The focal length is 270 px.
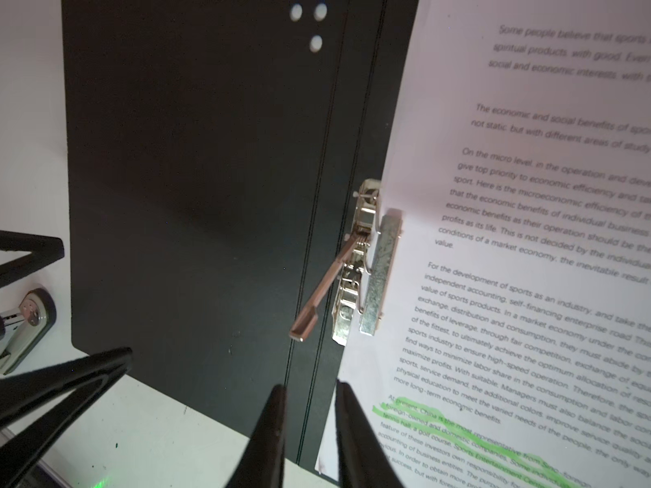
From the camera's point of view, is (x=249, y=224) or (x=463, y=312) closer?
(x=463, y=312)

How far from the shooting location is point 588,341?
0.144 m

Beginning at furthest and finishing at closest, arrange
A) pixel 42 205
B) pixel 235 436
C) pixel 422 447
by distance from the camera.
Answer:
pixel 42 205
pixel 235 436
pixel 422 447

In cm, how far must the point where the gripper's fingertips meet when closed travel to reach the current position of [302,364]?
10.0

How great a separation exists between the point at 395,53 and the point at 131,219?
0.723 feet

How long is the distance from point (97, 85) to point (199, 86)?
0.098 meters

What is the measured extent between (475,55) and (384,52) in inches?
1.70

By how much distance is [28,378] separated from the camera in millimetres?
106

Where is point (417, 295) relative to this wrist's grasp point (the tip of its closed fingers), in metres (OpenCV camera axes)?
(0.059, -0.023, 0.067)

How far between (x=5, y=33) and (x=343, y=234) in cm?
34.6

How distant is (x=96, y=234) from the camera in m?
0.227

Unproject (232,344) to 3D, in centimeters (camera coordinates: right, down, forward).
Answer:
(-7.2, 7.2, 20.5)

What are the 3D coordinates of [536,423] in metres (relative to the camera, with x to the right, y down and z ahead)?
(0.113, 0.090, 0.156)

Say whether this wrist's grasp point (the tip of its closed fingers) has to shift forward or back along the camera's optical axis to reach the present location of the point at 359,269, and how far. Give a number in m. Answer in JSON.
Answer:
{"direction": "forward", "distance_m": 0.073}

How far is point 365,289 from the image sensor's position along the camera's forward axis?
16.8 cm

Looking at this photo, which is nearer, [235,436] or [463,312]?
[463,312]

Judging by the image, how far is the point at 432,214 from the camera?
152mm

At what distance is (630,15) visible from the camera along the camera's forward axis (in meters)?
0.122

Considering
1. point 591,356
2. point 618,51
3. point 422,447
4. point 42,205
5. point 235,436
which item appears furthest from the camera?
point 42,205

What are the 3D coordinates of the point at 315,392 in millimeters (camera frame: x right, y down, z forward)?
(-8, 96, 190)

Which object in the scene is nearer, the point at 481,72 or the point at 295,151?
the point at 481,72

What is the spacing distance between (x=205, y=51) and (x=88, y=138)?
0.129 m

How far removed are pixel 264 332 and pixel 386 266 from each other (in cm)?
9.8

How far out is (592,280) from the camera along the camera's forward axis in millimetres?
138

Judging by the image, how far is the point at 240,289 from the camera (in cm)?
19.5

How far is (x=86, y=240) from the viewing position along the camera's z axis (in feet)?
0.761

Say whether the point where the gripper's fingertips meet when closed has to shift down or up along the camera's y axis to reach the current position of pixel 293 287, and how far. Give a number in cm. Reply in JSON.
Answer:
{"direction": "up", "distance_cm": 2.3}
